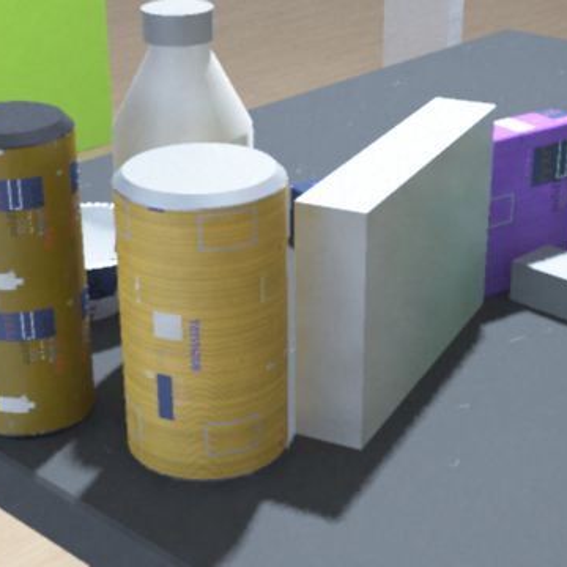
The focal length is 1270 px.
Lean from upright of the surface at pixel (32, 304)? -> about 0°
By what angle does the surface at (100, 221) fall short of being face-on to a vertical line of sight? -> about 67°
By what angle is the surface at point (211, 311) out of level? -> about 90°
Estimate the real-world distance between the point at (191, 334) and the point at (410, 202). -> about 115 mm
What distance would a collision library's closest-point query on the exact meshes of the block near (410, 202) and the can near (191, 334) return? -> about 4 mm
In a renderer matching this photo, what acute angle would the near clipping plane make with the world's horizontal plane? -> about 66°
